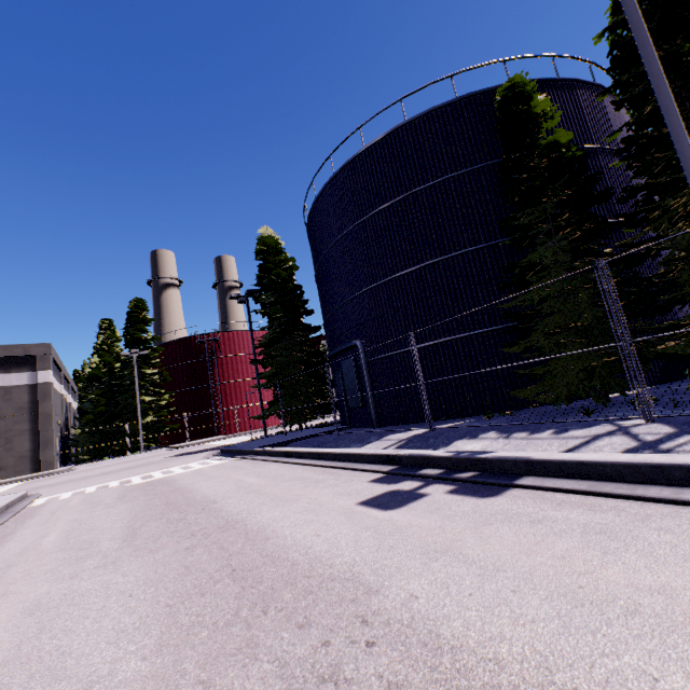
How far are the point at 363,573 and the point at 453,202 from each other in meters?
13.4

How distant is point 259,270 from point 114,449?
85.5 feet

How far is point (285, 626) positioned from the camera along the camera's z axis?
242cm

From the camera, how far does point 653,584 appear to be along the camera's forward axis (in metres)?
2.17

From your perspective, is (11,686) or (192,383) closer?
(11,686)

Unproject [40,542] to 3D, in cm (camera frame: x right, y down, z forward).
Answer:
(-537, 349, 609)

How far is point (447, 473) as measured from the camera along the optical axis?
17.8 ft

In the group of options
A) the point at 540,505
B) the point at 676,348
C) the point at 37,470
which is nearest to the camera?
the point at 540,505

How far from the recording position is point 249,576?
130 inches

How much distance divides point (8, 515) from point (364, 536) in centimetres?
1129

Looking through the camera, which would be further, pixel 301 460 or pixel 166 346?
pixel 166 346

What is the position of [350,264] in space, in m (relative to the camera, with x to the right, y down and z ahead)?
(0.28, -3.77, 16.20)

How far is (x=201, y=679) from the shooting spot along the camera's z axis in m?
2.06

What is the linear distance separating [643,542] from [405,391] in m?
11.4

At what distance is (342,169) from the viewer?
53.9 ft

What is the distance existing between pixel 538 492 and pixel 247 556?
3447 millimetres

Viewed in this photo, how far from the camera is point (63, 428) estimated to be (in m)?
36.7

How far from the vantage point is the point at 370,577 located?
288 centimetres

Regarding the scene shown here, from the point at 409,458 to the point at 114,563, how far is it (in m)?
4.69

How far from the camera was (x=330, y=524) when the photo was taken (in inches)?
170

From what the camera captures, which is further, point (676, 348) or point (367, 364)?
point (367, 364)

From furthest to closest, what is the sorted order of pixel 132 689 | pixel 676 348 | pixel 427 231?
1. pixel 427 231
2. pixel 676 348
3. pixel 132 689

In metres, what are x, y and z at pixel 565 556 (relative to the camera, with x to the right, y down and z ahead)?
(1.70, 1.63, 2.66)
